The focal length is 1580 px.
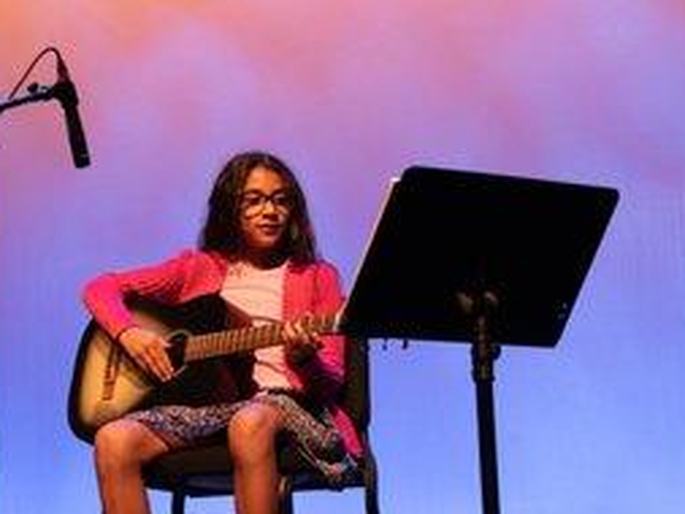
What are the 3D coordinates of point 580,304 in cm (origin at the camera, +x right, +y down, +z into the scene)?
(56, 11, 375)

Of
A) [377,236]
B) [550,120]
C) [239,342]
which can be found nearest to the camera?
[377,236]

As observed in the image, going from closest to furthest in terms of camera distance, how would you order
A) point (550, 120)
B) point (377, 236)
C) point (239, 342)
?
1. point (377, 236)
2. point (239, 342)
3. point (550, 120)

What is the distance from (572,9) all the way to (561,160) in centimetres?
37

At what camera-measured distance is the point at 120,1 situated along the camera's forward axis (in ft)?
13.7

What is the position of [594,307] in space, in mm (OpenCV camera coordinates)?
(587, 117, 3729)

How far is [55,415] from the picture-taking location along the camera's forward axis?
4.04 metres

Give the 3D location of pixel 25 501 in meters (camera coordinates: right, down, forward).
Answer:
(-0.81, 0.63, 4.01)

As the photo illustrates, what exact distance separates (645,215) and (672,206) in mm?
64

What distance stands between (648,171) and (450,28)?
0.60m

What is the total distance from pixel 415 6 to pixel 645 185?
73cm

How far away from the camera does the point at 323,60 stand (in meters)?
3.98

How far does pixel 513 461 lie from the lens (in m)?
3.74

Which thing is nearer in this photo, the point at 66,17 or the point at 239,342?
the point at 239,342

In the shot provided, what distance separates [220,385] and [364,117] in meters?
0.94

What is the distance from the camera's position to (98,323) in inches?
130

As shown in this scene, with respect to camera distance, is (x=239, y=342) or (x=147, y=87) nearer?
(x=239, y=342)

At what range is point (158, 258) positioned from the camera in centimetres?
402

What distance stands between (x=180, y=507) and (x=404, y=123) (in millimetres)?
1105

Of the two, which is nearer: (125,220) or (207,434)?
(207,434)

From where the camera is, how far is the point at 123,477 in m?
3.12

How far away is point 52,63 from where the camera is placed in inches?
166

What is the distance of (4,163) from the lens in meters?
4.19
